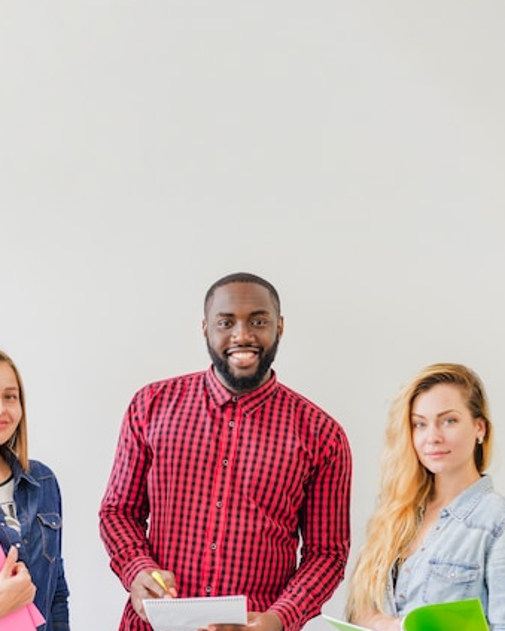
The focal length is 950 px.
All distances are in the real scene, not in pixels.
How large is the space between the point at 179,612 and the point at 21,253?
1.50 metres

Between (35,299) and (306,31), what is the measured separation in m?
1.26

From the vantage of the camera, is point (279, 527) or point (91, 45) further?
point (91, 45)

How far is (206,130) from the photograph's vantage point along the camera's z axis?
3158 mm

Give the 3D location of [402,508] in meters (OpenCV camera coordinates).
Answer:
(0.37, 0.48, 2.38)

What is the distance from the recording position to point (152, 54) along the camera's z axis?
318cm

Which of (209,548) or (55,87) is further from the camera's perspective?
(55,87)

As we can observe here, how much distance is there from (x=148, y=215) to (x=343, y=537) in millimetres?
1256

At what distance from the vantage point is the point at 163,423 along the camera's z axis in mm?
2533

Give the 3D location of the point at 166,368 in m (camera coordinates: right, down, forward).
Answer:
(-0.28, 0.17, 3.10)

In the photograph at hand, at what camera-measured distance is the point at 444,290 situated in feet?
10.1

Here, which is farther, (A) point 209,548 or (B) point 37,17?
(B) point 37,17

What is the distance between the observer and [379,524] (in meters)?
2.41

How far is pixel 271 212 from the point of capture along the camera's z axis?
123 inches

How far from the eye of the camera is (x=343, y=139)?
3127 millimetres

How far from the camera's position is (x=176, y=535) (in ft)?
8.03

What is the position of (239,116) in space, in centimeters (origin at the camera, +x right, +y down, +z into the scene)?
(-4, -66, 315)

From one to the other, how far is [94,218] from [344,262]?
842mm

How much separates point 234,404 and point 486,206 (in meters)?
1.14

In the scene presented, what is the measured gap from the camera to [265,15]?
316cm

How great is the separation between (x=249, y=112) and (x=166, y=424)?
1171 millimetres
